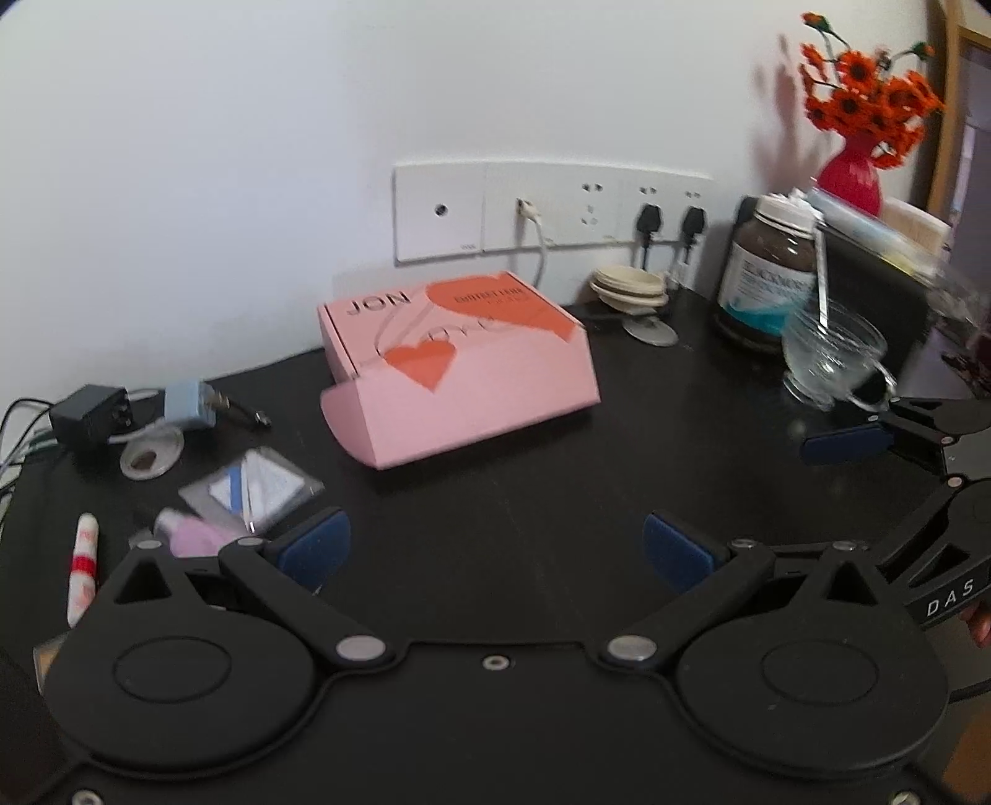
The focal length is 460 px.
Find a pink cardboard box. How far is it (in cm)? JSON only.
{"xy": [459, 384], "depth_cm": 29.3}
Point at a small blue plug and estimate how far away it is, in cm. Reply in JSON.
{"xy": [189, 403], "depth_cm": 27.6}
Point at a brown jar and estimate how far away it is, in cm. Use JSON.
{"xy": [775, 267], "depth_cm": 38.8}
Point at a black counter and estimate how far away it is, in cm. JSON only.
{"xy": [527, 496], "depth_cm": 28.1}
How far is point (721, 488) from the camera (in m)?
0.293
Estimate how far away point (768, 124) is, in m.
0.509
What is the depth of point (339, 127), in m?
0.314
